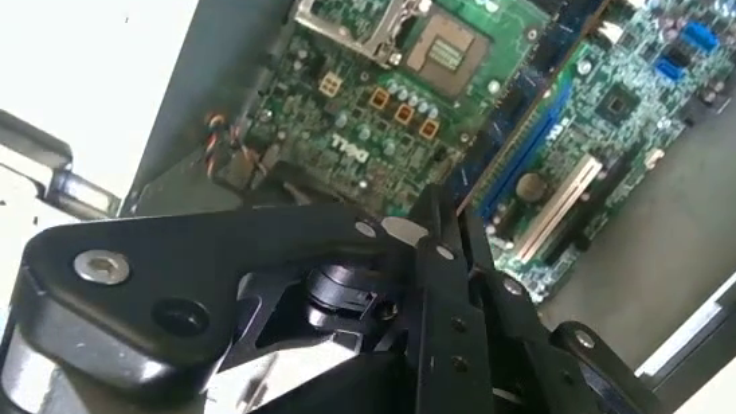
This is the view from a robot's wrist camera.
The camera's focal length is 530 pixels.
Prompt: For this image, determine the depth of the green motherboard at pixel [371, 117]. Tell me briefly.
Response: Approximately 0.346 m.

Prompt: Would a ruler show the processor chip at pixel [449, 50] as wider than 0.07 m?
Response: no

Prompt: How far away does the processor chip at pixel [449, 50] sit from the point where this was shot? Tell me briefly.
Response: I'd say 0.326 m.

